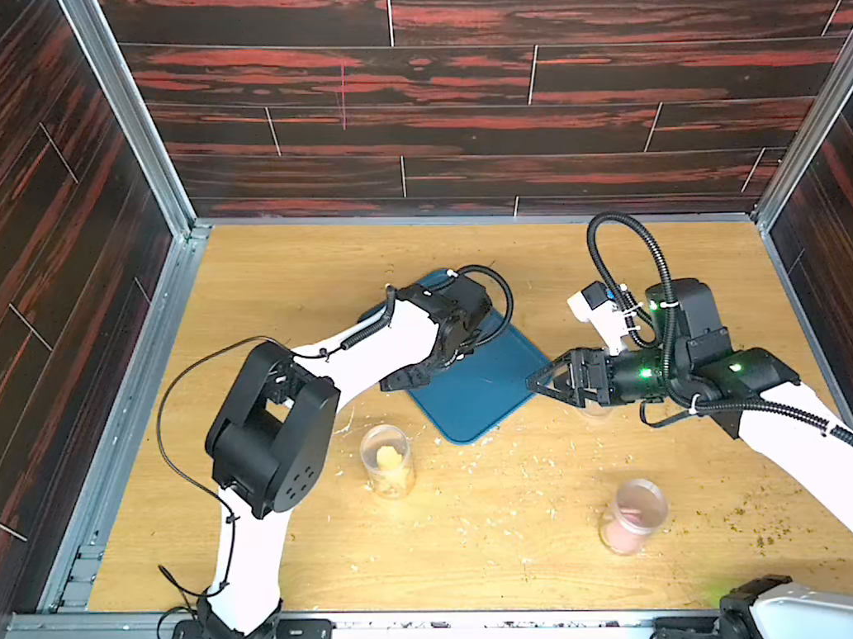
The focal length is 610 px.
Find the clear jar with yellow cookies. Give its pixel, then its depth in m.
(386, 452), 0.864 m
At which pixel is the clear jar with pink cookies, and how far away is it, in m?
(628, 526), 0.755 m
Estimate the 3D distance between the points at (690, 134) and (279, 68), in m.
0.72
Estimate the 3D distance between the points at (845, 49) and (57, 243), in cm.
123.9
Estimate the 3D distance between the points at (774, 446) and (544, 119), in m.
0.69
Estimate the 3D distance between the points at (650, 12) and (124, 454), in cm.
104.9
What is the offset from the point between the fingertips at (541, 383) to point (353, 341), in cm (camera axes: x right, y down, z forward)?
-21.2, -7.1, -17.4
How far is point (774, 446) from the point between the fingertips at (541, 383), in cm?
28.8
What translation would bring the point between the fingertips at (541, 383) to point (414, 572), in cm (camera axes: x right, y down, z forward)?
-16.3, 26.4, 5.1
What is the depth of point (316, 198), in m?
1.20
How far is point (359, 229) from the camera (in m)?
1.24
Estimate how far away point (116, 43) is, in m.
0.96
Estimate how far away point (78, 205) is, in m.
0.92
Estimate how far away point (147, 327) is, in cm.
111.9
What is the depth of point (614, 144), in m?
1.10
